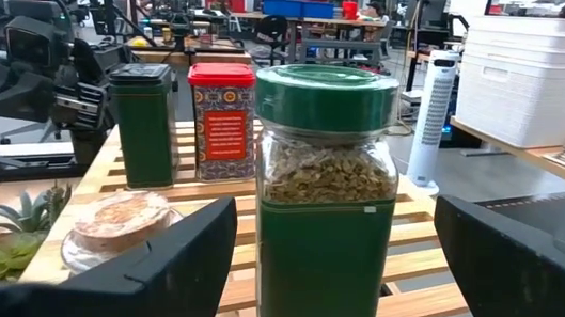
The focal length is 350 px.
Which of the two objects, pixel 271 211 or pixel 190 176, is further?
pixel 190 176

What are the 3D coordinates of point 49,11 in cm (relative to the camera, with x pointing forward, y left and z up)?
(48.5, 31.5, 20.0)

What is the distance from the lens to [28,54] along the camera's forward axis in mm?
445

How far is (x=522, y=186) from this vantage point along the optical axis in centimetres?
239.5

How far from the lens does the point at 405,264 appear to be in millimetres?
185

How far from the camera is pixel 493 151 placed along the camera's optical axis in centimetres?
304.4

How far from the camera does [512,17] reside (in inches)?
32.70

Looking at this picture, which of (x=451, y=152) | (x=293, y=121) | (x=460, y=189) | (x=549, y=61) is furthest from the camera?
(x=451, y=152)

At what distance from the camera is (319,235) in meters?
0.10

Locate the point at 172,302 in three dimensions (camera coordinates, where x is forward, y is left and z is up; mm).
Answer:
(67, 21, -27)

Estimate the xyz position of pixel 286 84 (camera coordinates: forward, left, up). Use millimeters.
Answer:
(95, -1, 20)

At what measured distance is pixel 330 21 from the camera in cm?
427.3

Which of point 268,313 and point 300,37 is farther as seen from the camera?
point 300,37

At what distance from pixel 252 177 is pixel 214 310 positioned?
7.40 inches

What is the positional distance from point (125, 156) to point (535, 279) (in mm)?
243

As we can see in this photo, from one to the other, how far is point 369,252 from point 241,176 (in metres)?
0.17

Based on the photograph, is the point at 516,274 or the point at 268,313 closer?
the point at 516,274

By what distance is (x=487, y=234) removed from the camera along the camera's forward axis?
3.08 inches

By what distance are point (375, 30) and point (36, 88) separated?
15.258 ft

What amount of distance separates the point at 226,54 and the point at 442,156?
195.1cm

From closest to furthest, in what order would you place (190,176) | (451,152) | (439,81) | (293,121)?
(293,121) < (190,176) < (439,81) < (451,152)

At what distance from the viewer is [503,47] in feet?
2.82

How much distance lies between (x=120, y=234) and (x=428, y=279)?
0.497ft
